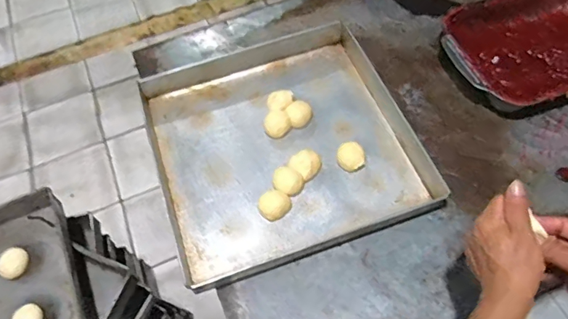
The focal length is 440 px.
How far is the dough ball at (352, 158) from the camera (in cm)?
82.9
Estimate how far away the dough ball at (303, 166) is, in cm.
82.8
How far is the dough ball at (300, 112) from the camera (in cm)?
88.8
